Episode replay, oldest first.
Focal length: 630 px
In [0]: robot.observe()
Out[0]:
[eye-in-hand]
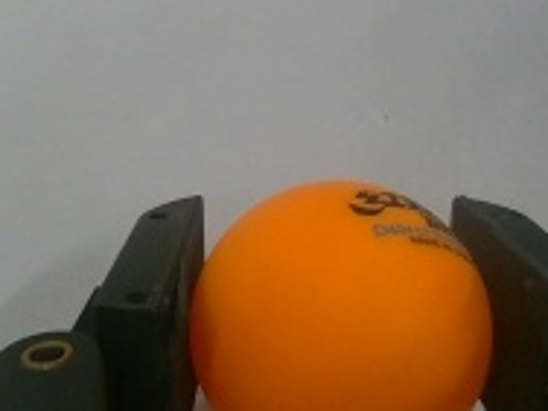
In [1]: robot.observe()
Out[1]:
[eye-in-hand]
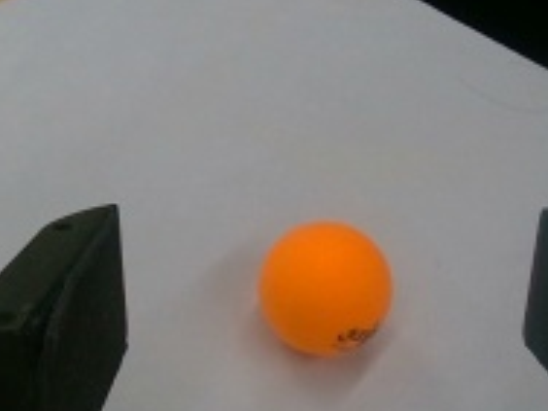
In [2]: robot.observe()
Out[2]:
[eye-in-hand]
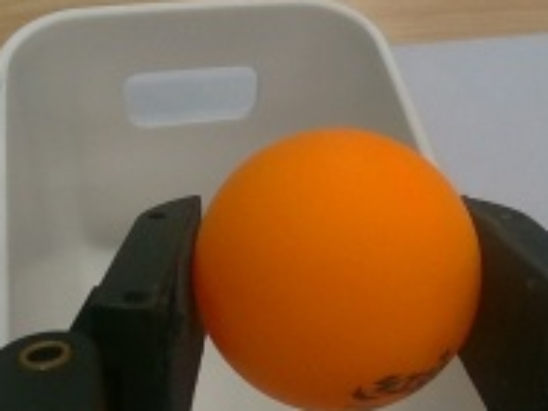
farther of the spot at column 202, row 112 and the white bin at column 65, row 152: The spot at column 202, row 112.
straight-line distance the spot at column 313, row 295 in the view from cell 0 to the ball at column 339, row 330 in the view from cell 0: 5 mm.
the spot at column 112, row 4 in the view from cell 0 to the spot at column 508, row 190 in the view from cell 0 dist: 108 mm.
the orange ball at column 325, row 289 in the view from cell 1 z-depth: 178 mm.
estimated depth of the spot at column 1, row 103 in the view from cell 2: 147 mm.
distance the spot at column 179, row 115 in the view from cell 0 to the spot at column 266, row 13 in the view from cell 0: 43 mm.
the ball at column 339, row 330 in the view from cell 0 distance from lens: 74 mm.
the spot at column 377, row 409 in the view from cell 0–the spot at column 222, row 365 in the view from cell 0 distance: 20 mm.
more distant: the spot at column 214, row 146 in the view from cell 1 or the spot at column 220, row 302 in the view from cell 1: The spot at column 214, row 146 in the view from cell 1.
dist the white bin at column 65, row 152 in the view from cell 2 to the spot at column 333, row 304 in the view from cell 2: 143 mm.
